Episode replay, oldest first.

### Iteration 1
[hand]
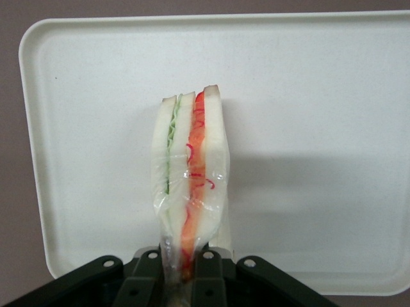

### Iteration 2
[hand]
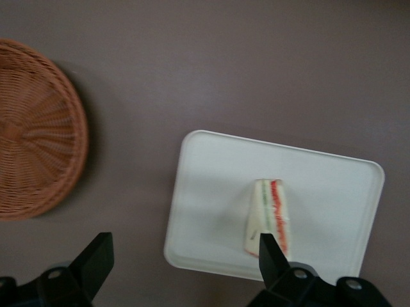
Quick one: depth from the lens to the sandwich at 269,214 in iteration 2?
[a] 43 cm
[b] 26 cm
a
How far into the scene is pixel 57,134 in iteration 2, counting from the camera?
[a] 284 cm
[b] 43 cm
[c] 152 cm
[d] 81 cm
b
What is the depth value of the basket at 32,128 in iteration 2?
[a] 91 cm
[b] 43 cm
b
